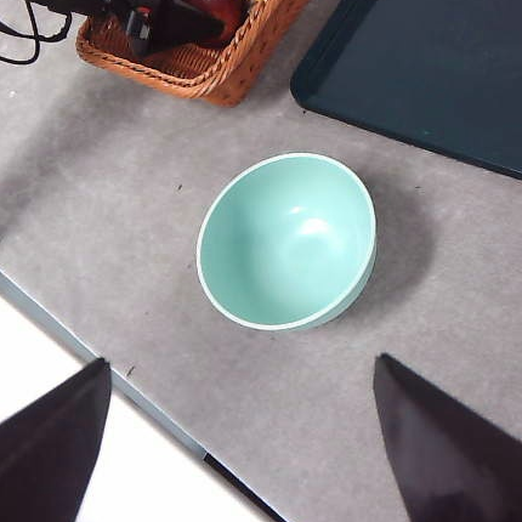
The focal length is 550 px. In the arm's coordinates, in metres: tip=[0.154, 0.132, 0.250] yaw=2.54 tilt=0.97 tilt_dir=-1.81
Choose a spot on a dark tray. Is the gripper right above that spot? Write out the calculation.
Dark tray: at (474, 55)
Going straight down, the gripper lands at: (430, 478)
Gap right in the picture ≈ 0.076 m
Gap up in the picture ≈ 0.274 m
Picture right, in the arm's axes = (cos(yaw), sin(yaw)) = (cos(2.54), sin(2.54)) = (-0.824, 0.566)
Picture up, in the arm's axes = (-sin(yaw), cos(yaw)) = (-0.566, -0.824)
Move = gap right × picture right + gap up × picture up = 0.076 × (-0.824, 0.566) + 0.274 × (-0.566, -0.824) = (-0.218, -0.183) m
Target = tip + move = (0.154, 0.132) + (-0.218, -0.183) = (-0.064, -0.051) m
Length of the move = √((-0.218)² + (-0.183)²) = 0.285 m
Lined up (within 0.02 m)? 0.285 ≥ 0.02, so no
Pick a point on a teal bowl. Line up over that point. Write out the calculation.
Teal bowl: at (288, 243)
Going straight down, the gripper lands at: (430, 478)
Gap right in the picture ≈ -0.070 m
Gap up in the picture ≈ 0.155 m
Picture right, in the arm's axes = (cos(yaw), sin(yaw)) = (cos(2.54), sin(2.54)) = (-0.824, 0.566)
Picture up, in the arm's axes = (-sin(yaw), cos(yaw)) = (-0.566, -0.824)
Move = gap right × picture right + gap up × picture up = -0.070 × (-0.824, 0.566) + 0.155 × (-0.566, -0.824) = (-0.030, -0.167) m
Target = tip + move = (0.154, 0.132) + (-0.030, -0.167) = (0.124, -0.035) m
Length of the move = √((-0.030)² + (-0.167)²) = 0.170 m
Lined up before moving (within 0.02 m)? 0.170 ≥ 0.02, so no
